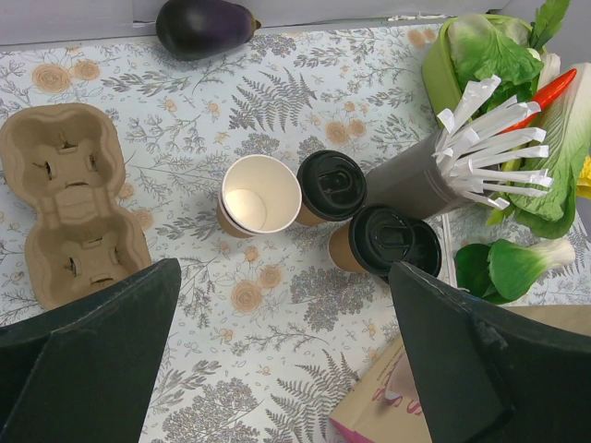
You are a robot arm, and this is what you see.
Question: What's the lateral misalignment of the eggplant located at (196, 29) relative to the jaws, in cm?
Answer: left by 11.6 centimetres

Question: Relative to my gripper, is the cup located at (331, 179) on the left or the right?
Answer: right

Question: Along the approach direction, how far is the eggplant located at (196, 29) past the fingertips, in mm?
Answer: approx. 391 millimetres

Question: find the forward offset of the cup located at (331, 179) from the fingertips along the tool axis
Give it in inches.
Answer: approx. 9.0 inches

